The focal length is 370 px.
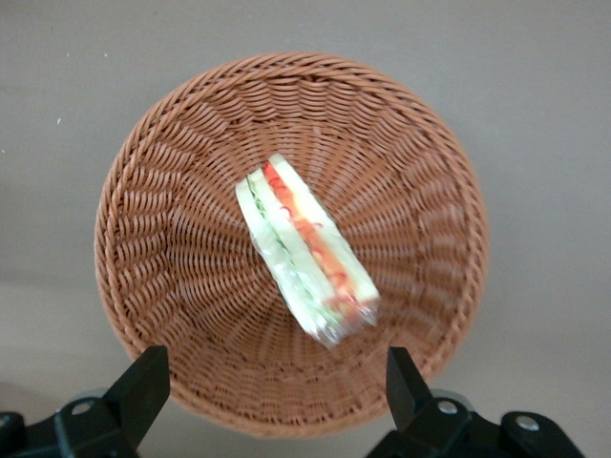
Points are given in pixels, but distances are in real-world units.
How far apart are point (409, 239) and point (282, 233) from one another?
124 millimetres

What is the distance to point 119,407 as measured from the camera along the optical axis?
112 mm

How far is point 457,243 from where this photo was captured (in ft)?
0.943

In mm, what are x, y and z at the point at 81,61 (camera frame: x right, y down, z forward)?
(-191, -145, 310)

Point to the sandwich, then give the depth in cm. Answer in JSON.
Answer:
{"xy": [304, 248], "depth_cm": 23.4}

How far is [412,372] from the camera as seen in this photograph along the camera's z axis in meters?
0.124

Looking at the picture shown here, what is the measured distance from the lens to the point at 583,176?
0.324 m

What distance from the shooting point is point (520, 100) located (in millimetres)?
314

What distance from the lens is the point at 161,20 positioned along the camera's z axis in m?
0.305

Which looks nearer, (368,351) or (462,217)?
(462,217)

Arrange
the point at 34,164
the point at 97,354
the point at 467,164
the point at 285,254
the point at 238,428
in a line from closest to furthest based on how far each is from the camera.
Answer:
the point at 285,254, the point at 467,164, the point at 238,428, the point at 34,164, the point at 97,354

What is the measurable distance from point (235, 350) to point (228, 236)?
0.105 meters

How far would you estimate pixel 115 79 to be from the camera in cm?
31.2

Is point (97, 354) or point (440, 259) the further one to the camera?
point (97, 354)

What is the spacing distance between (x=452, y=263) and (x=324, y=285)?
0.130 m

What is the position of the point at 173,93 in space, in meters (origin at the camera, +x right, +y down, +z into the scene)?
(-0.095, -0.099, 0.260)

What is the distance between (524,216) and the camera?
0.329 meters

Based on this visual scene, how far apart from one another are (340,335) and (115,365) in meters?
0.250
